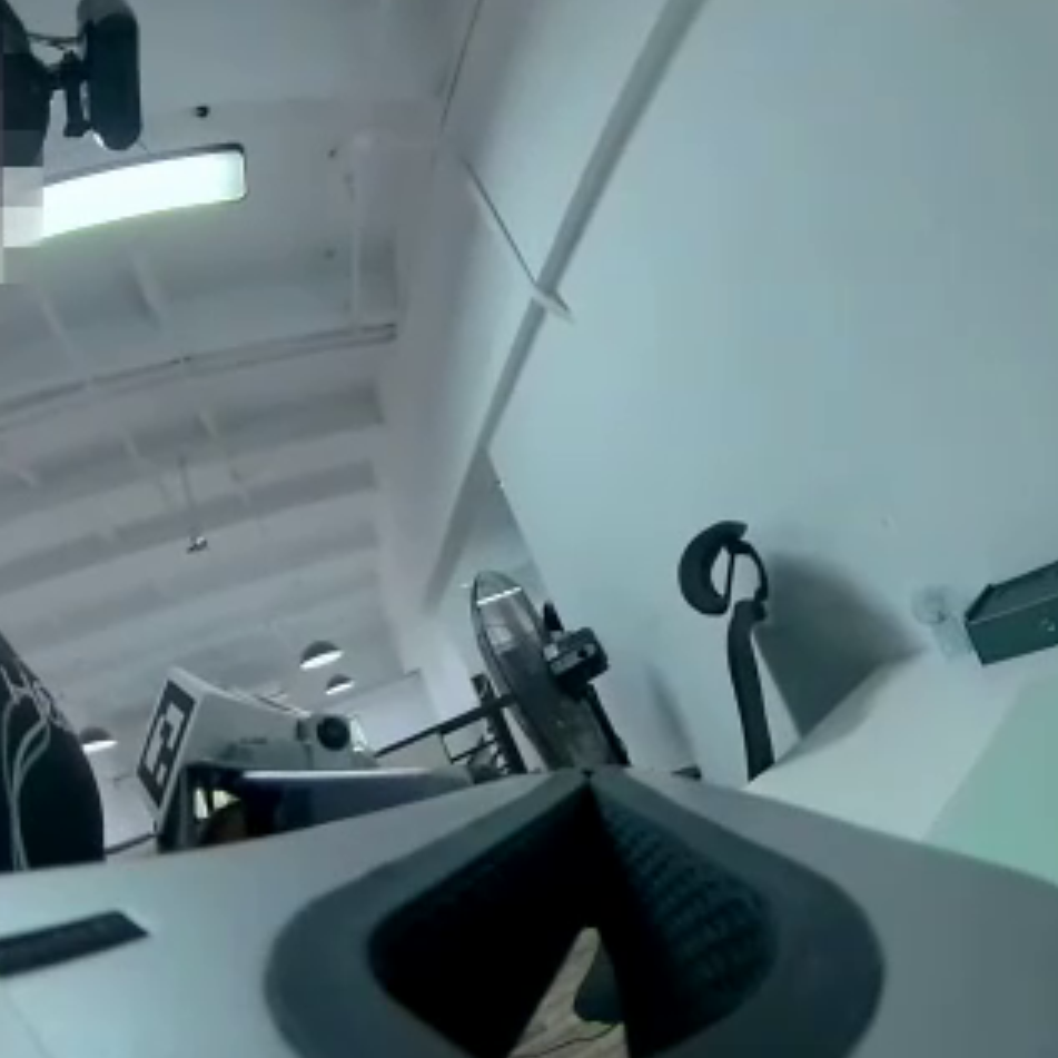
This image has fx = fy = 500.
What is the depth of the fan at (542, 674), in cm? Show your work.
Actual size ≈ 31.3 cm
Opposite edges: (506, 698), (596, 640)
Size in pixels = sqrt((596 - 506)^2 + (698 - 640)^2) = 107 px
Distance = focal length * actual size / size in pixels = 500 * 31.3 / 107 = 146.3 cm
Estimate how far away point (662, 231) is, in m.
1.11
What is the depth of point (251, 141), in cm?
158.6
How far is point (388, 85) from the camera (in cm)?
155.5
